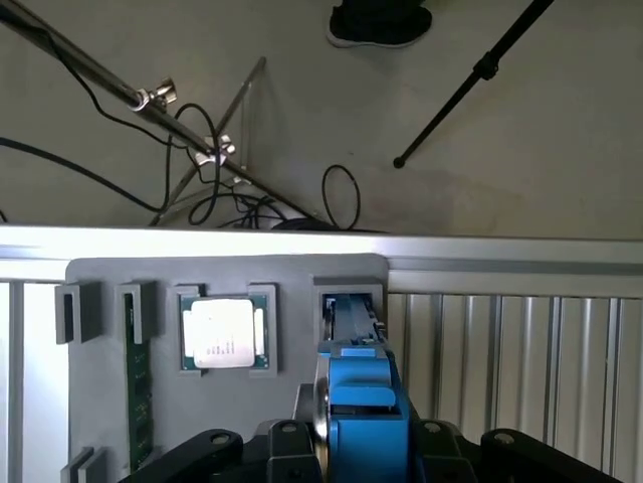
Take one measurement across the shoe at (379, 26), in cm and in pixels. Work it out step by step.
True span ≈ 27.8 cm
Edge pixels: (328, 28), (429, 26)
Span in the image = √((429 − 328)² + (28 − 26)²) = 101 px
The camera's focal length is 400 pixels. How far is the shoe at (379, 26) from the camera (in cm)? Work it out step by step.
Depth = focal length × true span ÷ span in the image = 400 × 27.8 ÷ 101 = 110.1 cm
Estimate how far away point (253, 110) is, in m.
1.085
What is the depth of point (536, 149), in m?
1.098
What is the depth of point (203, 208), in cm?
98.3
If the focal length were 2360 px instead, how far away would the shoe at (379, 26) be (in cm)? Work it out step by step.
Depth = focal length × true span ÷ span in the image = 2360 × 27.8 ÷ 101 = 649.6 cm
